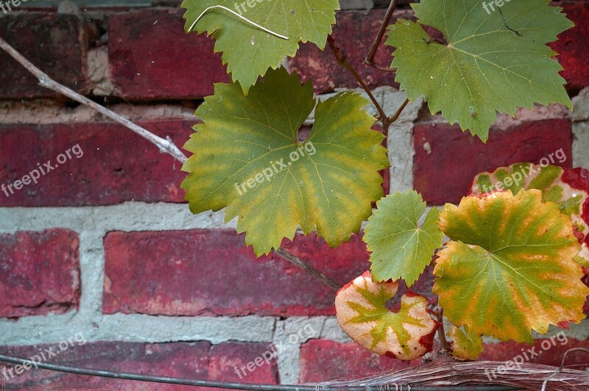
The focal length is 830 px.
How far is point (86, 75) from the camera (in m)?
0.634
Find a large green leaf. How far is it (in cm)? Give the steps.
Pixel: (283, 162)
Edge pixels: (185, 146), (381, 177)
Size in pixels = √((381 − 185)² + (177 − 146)²) = 198 px
Actual size ≈ 13.1 cm
Distance from the camera = focal length × actual size ÷ size in pixels = 830 × 13.1 ÷ 198 = 54.9 cm
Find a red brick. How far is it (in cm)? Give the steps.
Pixel: (220, 273)
Edge pixels: (105, 271), (366, 269)
Size in pixels = √((366 − 105)² + (271 − 269)²) = 261 px
Actual size ≈ 20.5 cm
Distance from the camera = focal length × actual size ÷ size in pixels = 830 × 20.5 ÷ 261 = 65.2 cm
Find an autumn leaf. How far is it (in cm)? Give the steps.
Pixel: (383, 321)
Edge pixels: (337, 293), (431, 344)
Size in pixels = √((431 − 337)² + (344 − 293)²) = 107 px
Actual size ≈ 7.0 cm
Distance from the camera = focal length × actual size ÷ size in pixels = 830 × 7.0 ÷ 107 = 54.3 cm
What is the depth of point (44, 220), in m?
0.646
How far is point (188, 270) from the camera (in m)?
0.650
